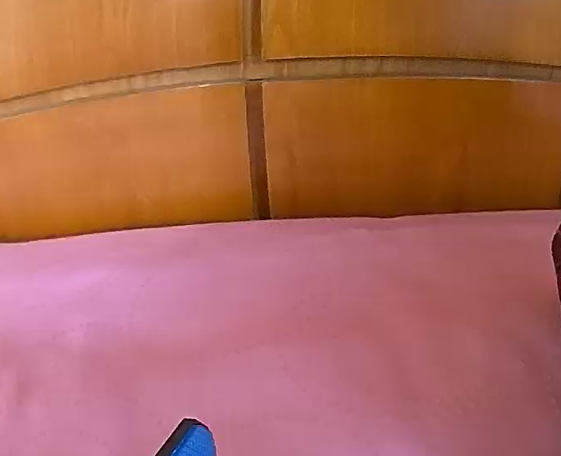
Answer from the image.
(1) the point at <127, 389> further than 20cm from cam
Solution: yep
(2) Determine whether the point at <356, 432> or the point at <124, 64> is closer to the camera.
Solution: the point at <356, 432>
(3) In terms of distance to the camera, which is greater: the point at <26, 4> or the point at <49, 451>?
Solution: the point at <26, 4>
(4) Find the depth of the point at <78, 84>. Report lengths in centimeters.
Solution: 52.8cm
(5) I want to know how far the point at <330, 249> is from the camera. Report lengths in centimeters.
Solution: 46.6cm
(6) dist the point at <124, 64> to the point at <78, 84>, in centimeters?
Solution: 5.9cm
